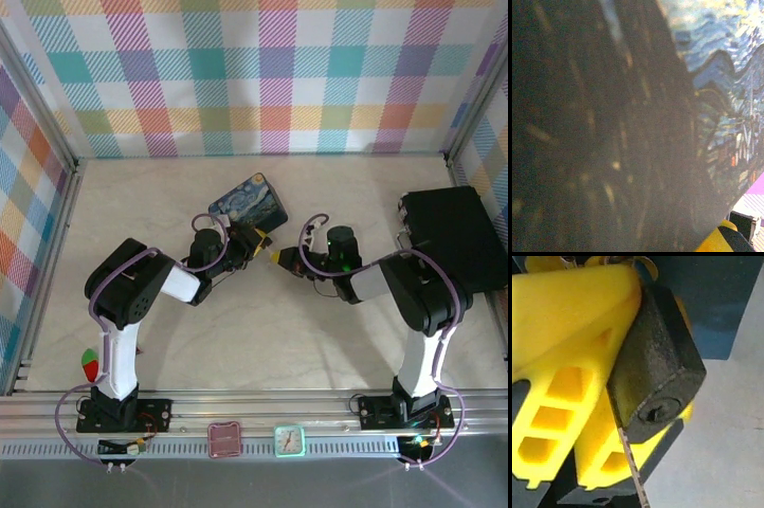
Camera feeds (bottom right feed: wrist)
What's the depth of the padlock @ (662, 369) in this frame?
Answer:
About 3.5 in.
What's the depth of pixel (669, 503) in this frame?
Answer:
About 9.1 in.
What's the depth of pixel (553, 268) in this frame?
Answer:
About 4.6 in.
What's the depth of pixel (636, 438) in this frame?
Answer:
About 4.2 in.
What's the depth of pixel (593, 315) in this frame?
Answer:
About 3.9 in.
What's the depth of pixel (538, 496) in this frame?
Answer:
About 4.9 in.
